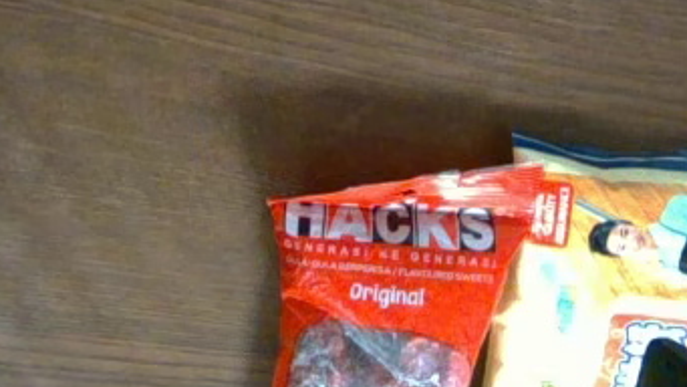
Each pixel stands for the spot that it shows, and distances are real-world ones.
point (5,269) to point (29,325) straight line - 1.1 in
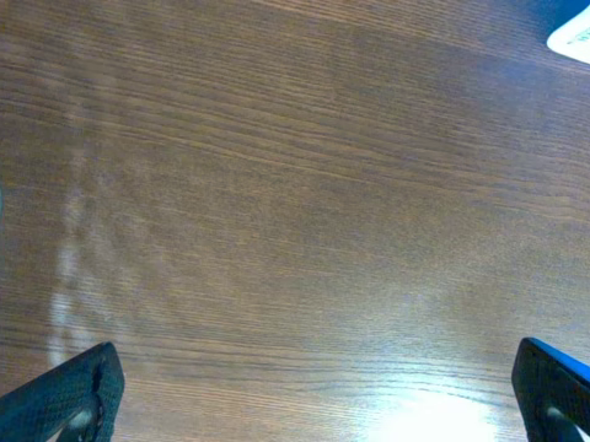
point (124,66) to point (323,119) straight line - 5.5 in
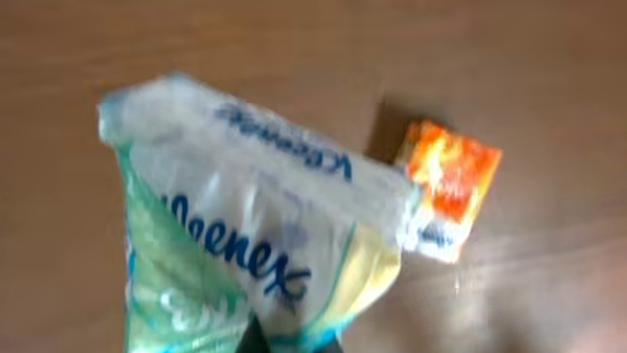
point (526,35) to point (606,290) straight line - 8.6 in
